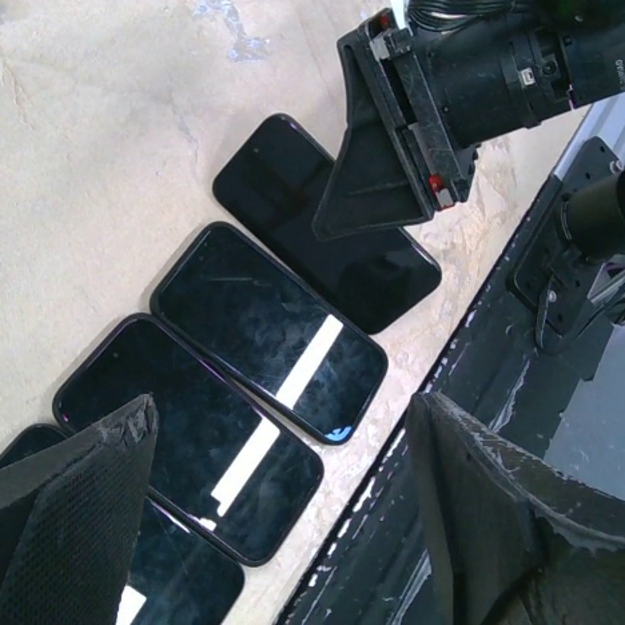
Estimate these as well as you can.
<question>Are the gripper fingertips closer than 4 in to the black phone at (371, 271)? True or false?</question>
<answer>false</answer>
<question>From fingertips to the thin dark phone at (187, 578), what's the distance?</question>
<answer>approximately 8.1 in</answer>
